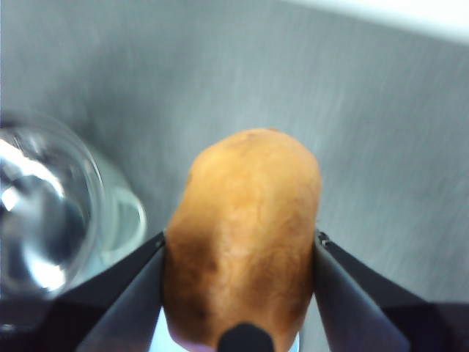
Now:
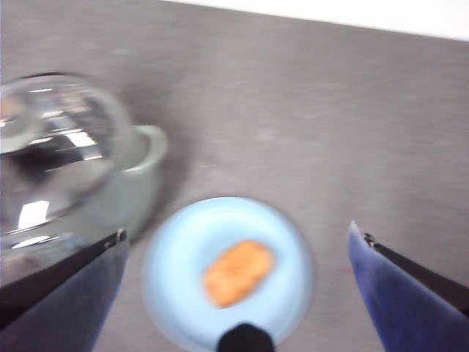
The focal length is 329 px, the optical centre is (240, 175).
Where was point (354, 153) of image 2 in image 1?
[365, 191]
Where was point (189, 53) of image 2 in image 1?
[179, 38]
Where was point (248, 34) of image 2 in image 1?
[252, 13]
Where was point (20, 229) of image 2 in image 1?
out of view
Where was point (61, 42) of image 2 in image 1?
[19, 12]
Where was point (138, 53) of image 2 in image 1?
[115, 33]
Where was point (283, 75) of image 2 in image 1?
[291, 78]
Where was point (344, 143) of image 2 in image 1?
[356, 177]
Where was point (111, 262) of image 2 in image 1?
on the gripper
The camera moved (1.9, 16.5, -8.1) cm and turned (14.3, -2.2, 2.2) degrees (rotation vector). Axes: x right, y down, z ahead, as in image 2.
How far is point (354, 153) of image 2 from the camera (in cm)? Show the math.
In image 1: (365, 191)
Lens distortion: small
Without the rotation = (365, 191) rotated by (-14.3, 2.2, -2.2) degrees = (388, 272)
Shift in y = 272 - 153 = 119 px
Pixels from centre = 272 - 175 = 97 px
Depth = (focal length × move down - pixels from centre × move ahead) / shift = (329 × 16.5 - 97 × (-8.1)) / 119 = (5428.5 - (-785.7)) / 119 = 6214.2 / 119 = 52.2 cm
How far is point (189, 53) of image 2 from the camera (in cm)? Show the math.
In image 1: (179, 38)
Lens distortion: small
Without the rotation = (179, 38) rotated by (-14.3, 2.2, -2.2) degrees = (192, 129)
Shift in y = 129 - 53 = 76 px
Pixels from centre = 129 - 175 = -46 px
Depth = (focal length × move down - pixels from centre × move ahead) / shift = (329 × 16.5 - (-46) × (-8.1)) / 76 = (5428.5 - 372.6) / 76 = 5055.9 / 76 = 66.5 cm
